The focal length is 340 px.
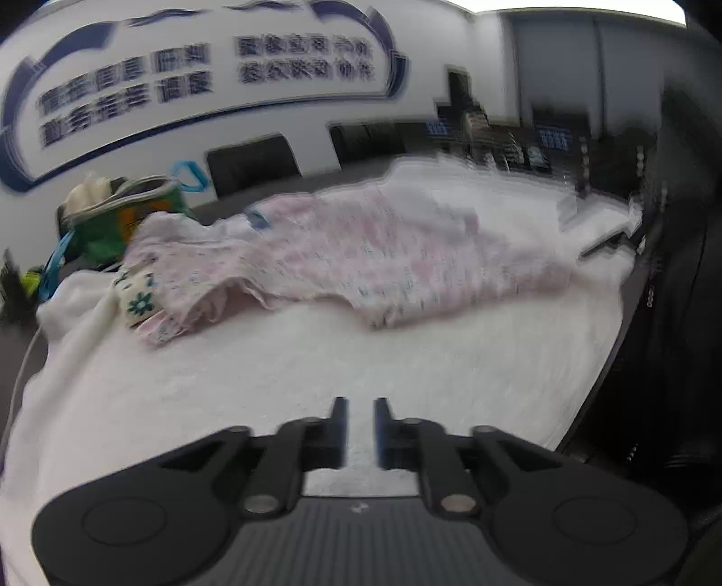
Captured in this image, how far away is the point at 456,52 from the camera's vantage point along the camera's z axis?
9.922 ft

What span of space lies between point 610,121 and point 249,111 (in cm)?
388.0

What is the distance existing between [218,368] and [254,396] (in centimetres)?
6.2

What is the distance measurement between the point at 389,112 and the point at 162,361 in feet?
11.633

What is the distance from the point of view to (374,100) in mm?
2835

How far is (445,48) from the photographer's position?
2.922 metres

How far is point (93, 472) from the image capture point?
0.189m

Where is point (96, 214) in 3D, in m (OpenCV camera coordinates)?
(-0.555, -0.230, 0.507)

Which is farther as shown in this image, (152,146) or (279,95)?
(279,95)

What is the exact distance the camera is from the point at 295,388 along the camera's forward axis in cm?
25.0

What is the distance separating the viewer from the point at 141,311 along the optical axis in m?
0.335

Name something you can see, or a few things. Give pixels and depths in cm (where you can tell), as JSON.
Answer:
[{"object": "pink floral garment", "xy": [342, 256]}, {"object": "green bag", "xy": [121, 216], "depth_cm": 54.2}]

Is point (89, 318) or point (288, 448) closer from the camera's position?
point (288, 448)

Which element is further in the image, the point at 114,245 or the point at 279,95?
the point at 279,95

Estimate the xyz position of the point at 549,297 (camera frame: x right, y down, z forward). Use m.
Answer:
(0.204, -0.030, 0.324)

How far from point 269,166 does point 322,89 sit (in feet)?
5.112

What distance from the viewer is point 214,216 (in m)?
0.878

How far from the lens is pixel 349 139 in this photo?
1.697 meters
